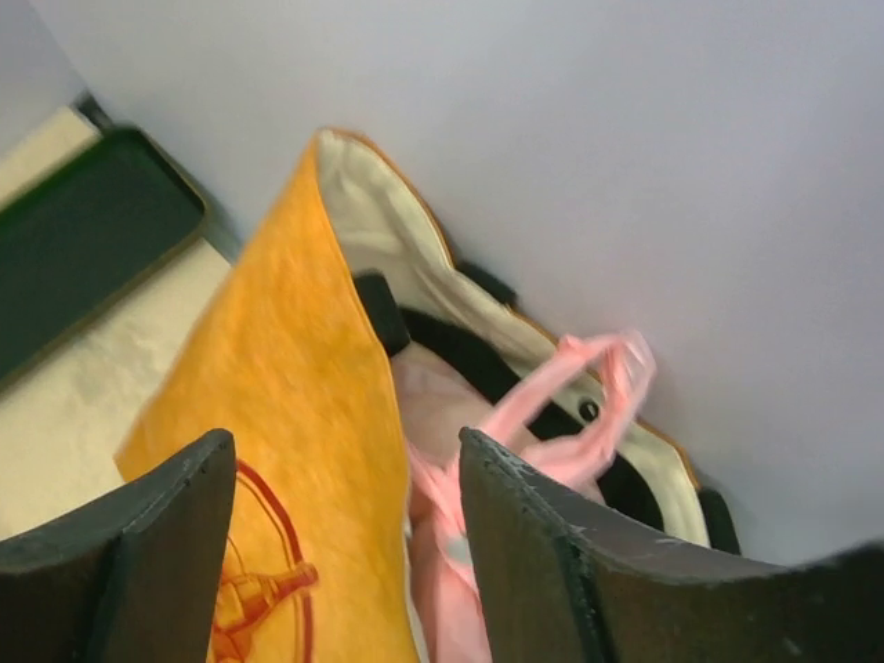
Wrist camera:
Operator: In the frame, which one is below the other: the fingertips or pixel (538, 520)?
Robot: pixel (538, 520)
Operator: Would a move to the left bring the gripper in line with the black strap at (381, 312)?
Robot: no
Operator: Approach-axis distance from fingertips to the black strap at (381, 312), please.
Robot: 0.091 m
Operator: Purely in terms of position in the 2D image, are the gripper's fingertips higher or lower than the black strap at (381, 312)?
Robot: lower
